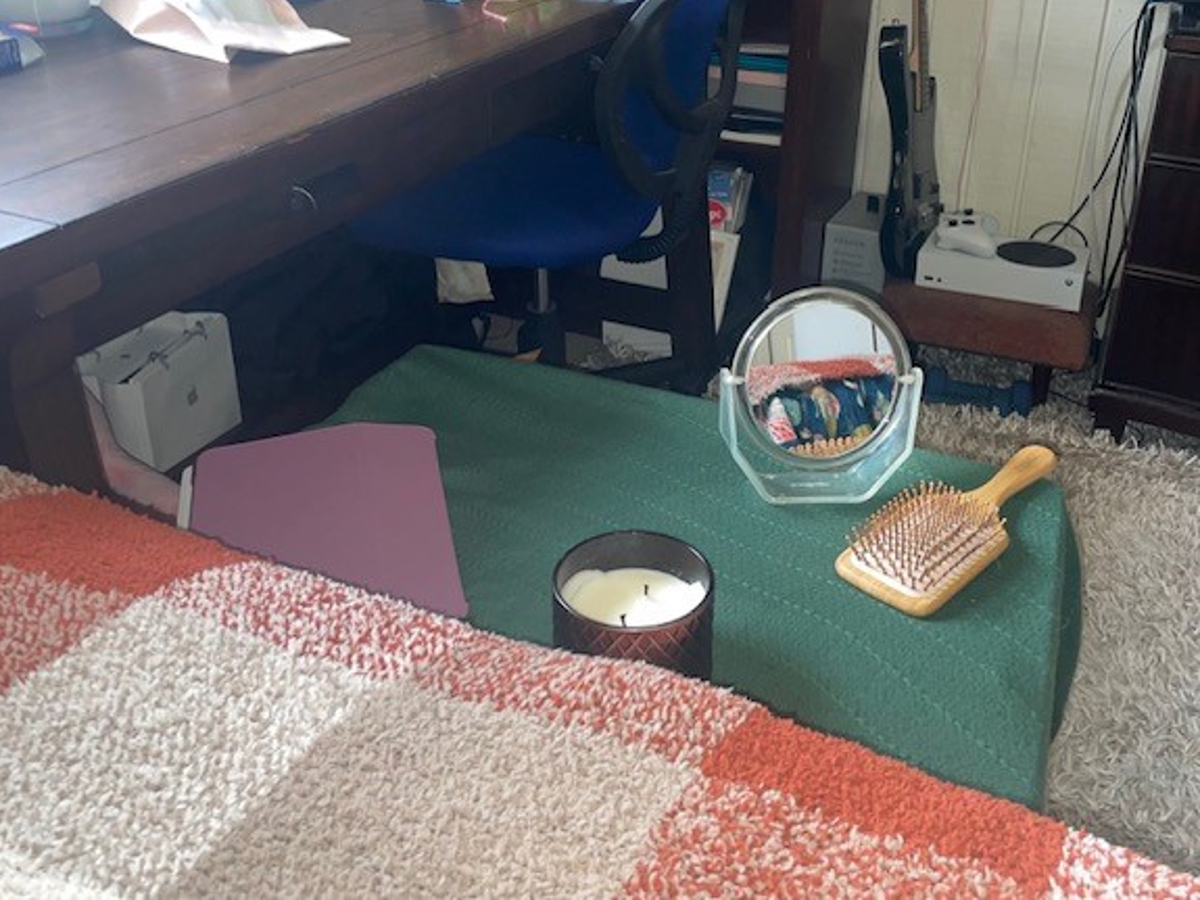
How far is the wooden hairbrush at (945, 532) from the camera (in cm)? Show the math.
Opposite edges: (871, 597), (1040, 444)
Actual size parallel to the image plane ≈ 19.5 cm
Size in the image = √((1040 - 871)² + (597 - 444)²) = 228 px
Focal length ≈ 1300 px
Depth = focal length · actual size / size in the image = 1300 · 19.5 / 228 = 111.2 cm
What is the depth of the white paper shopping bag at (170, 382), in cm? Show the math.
Opposite edges: (92, 396), (228, 322)
Actual size parallel to the image plane ≈ 22.4 cm
Size in the image = √((228 - 92)² + (396 - 322)²) = 155 px
Depth = focal length · actual size / size in the image = 1300 · 22.4 / 155 = 187.9 cm
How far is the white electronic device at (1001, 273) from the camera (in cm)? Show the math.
Opposite edges: (918, 254), (1085, 283)
Actual size parallel to the image plane ≈ 28.7 cm
Size in the image = √((1085 - 918)² + (283 - 254)²) = 169 px
Depth = focal length · actual size / size in the image = 1300 · 28.7 / 169 = 220.8 cm
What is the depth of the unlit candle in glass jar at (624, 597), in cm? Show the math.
Opposite edges: (559, 595), (707, 595)
Actual size parallel to the image plane ≈ 11.1 cm
Size in the image = 707 - 559 = 148 px
Depth = focal length · actual size / size in the image = 1300 · 11.1 / 148 = 97.5 cm
